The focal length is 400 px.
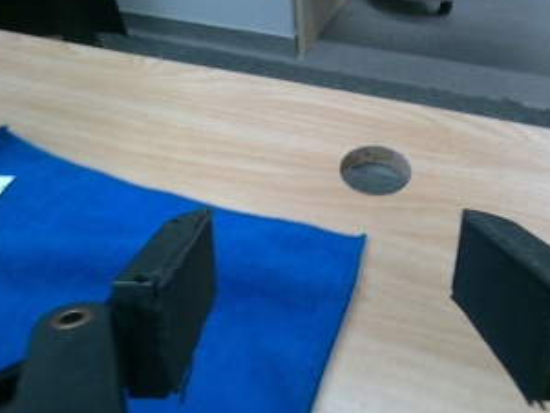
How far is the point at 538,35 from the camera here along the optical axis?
4.685ft

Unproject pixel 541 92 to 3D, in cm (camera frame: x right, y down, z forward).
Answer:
(85.7, -36.7, 121.6)

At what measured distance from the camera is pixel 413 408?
177 millimetres

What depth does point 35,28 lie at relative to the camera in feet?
4.785

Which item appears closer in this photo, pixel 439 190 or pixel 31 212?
pixel 439 190

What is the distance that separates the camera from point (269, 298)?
0.216m

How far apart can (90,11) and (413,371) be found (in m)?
1.693

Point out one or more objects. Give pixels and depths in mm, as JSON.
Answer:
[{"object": "cloth", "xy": [52, 265], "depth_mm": 239}]

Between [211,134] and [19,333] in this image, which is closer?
[19,333]

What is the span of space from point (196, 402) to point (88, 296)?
0.091 m

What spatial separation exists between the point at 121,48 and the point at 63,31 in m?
0.205

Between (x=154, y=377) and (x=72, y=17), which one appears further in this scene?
(x=72, y=17)

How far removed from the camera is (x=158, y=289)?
6.7cm

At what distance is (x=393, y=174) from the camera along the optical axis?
0.281 metres

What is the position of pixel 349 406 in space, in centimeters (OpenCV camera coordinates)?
(3.5, 9.3, 18.1)

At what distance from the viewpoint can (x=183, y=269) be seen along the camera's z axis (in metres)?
0.078

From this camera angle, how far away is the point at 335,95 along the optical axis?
33.8 centimetres

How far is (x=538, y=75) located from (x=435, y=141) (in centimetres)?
130.3
